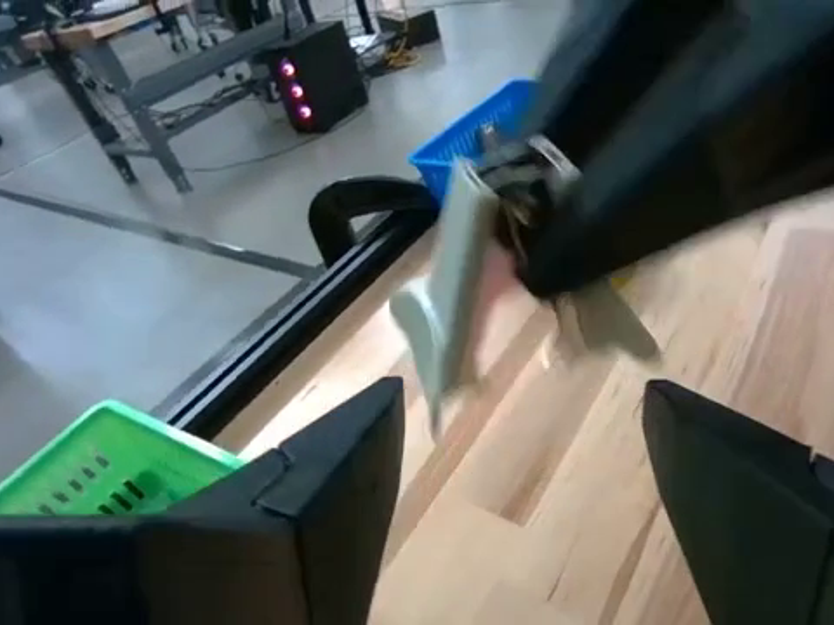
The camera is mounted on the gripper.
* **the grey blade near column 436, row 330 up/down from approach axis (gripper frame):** 2 centimetres up.
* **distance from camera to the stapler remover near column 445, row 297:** 10 centimetres.
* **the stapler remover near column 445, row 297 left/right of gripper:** Left.
